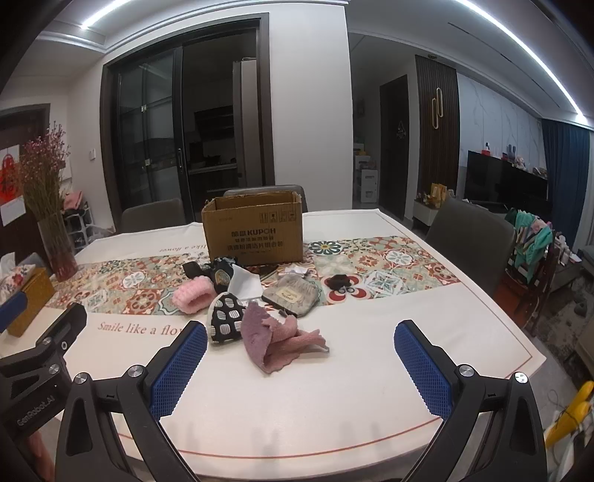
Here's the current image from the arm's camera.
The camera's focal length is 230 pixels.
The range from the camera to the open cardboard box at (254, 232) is 0.516 m.
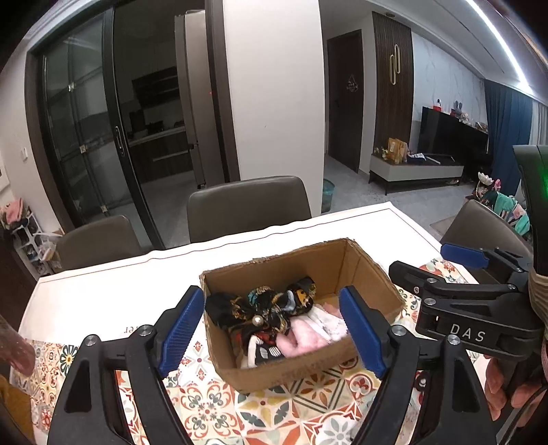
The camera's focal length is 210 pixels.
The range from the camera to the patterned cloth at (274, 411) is 0.235 m.
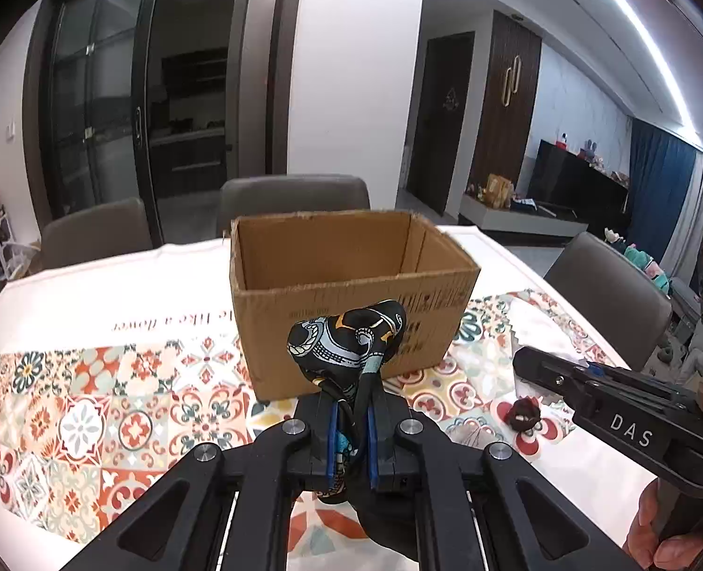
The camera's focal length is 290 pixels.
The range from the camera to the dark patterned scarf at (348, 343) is 0.097 m.
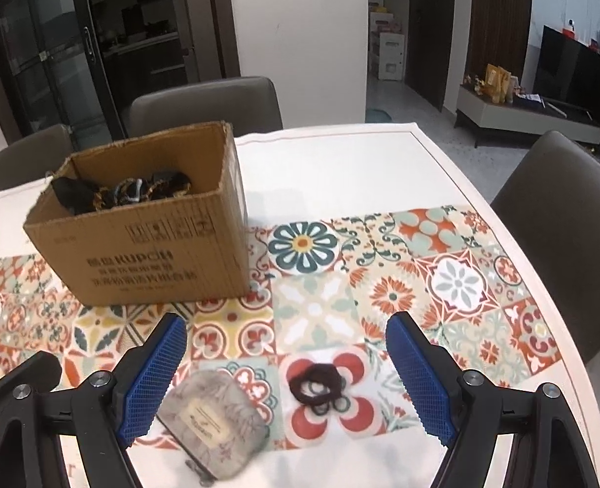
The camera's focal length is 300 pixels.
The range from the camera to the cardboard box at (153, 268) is 0.283 m.
